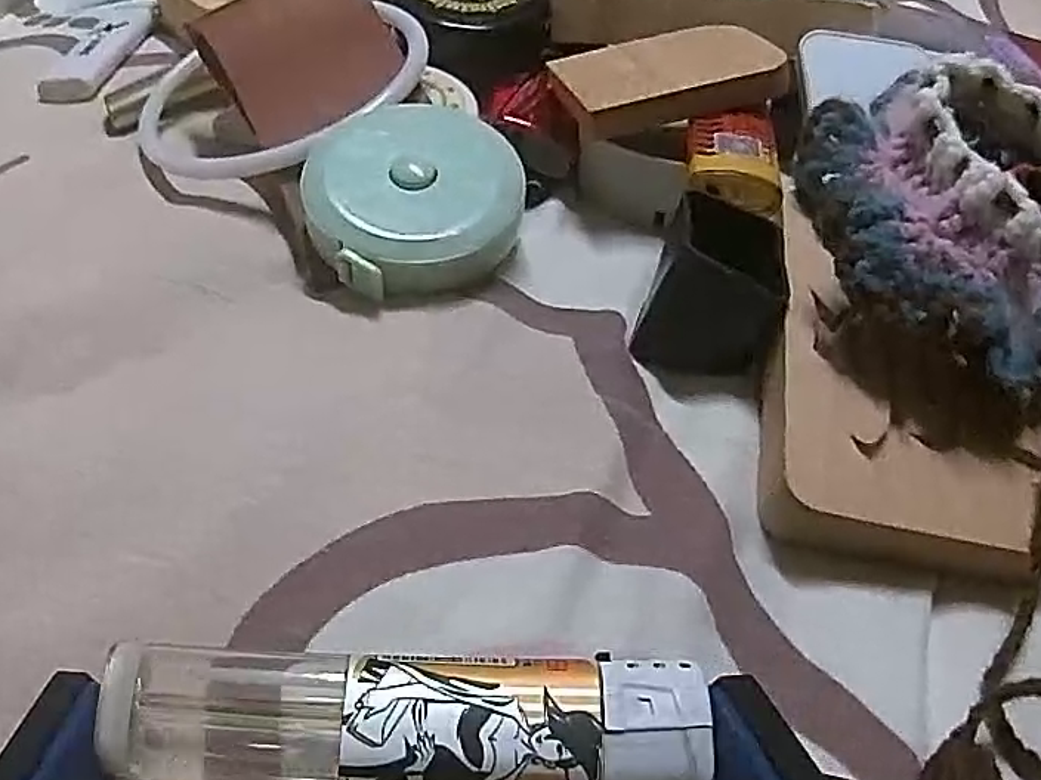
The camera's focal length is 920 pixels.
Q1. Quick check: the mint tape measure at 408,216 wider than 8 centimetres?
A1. Nope.

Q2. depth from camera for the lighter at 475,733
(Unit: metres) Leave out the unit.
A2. 0.108

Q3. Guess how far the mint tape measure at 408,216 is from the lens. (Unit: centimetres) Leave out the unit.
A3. 18.9

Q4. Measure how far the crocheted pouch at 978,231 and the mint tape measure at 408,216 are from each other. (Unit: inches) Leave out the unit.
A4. 4.5

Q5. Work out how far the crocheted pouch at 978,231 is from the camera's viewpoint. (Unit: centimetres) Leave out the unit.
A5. 13.6

